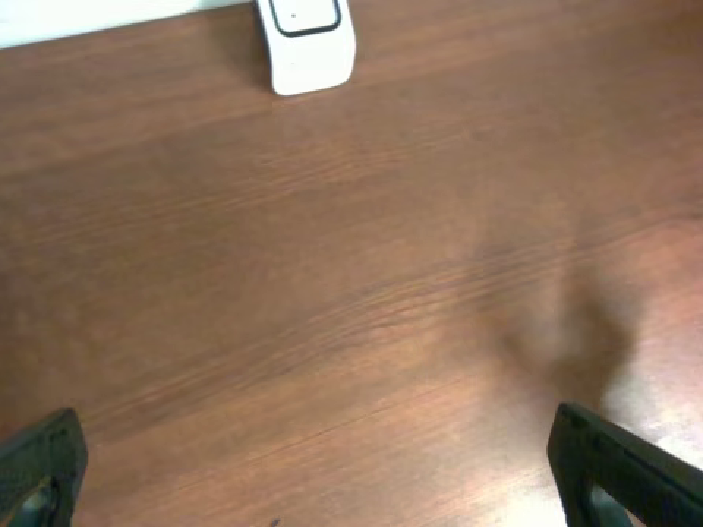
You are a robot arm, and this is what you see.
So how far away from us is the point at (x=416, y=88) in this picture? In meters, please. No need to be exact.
Approximately 0.57 meters.
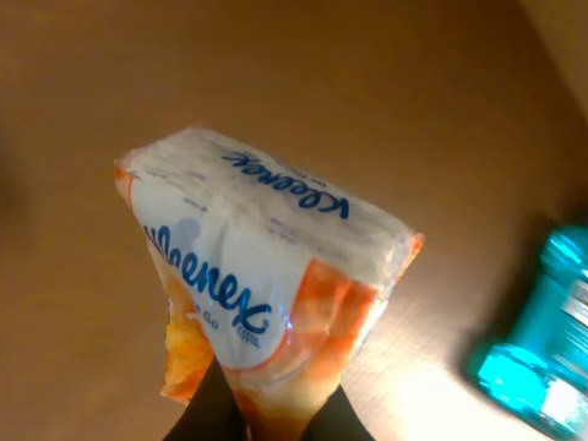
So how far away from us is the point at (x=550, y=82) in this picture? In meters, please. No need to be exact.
Approximately 0.31 meters.
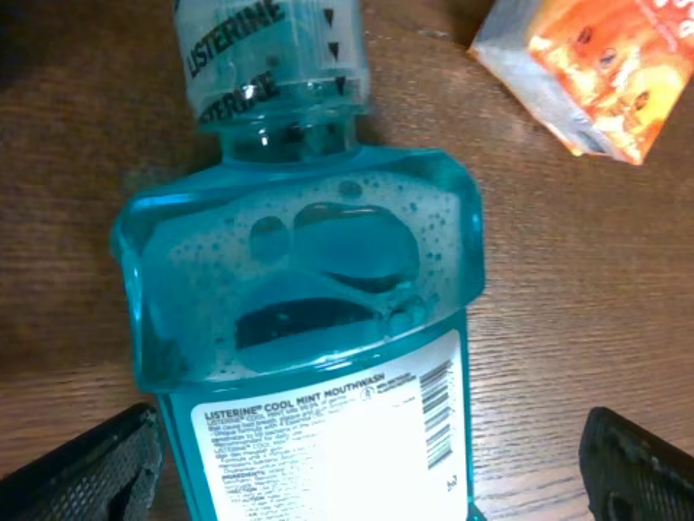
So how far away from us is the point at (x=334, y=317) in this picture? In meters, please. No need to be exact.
Approximately 0.08 meters.
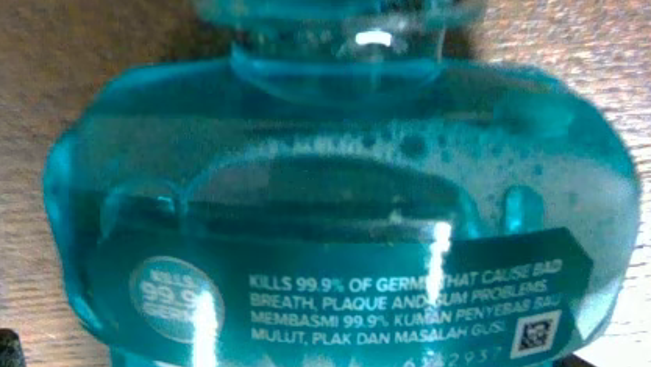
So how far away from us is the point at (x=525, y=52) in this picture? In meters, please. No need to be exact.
Approximately 0.09 meters.
